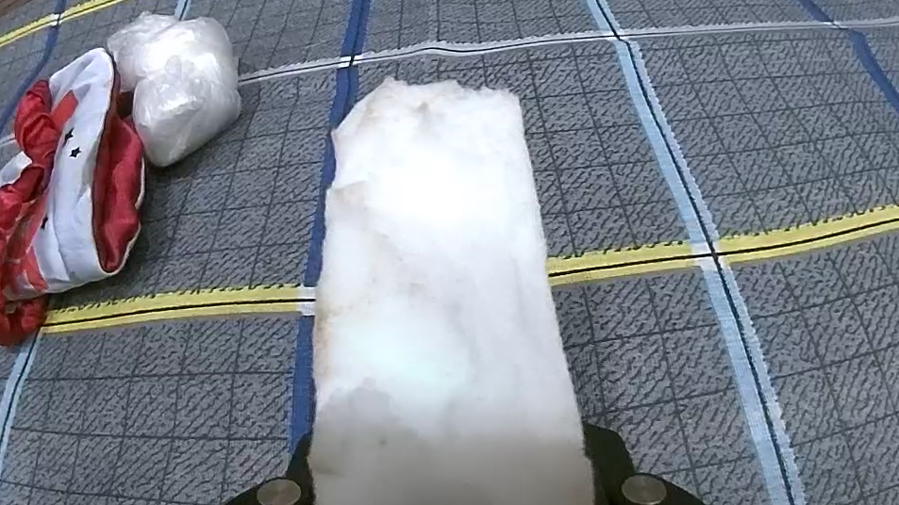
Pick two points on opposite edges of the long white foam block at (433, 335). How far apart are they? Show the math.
True size ≈ 3.1 cm
Opposite edges: (314, 346), (557, 324)
Apparent size = √((557 − 314)² + (346 − 324)²) = 244 px
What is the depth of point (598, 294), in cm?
14.1
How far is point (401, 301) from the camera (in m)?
0.071
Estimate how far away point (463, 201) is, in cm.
7.9
